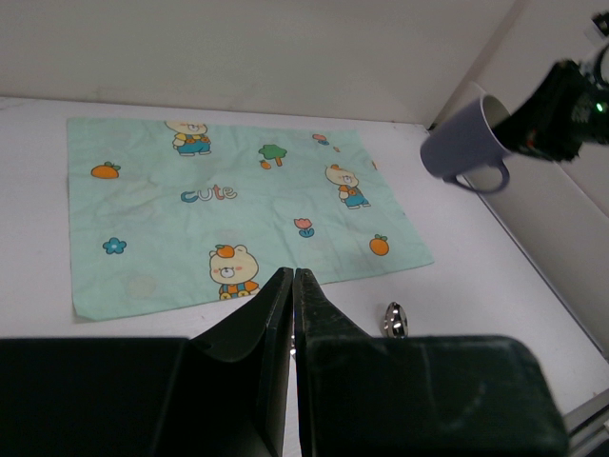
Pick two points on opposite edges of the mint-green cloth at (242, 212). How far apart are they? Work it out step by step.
True size: about 54.8 cm
Edge pixels: (69, 219), (399, 207)
Size in pixels = sqrt((399 - 69)^2 + (219 - 207)^2) = 330 px
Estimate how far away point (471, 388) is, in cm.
3.1
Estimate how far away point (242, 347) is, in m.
0.072
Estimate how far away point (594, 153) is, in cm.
70.5
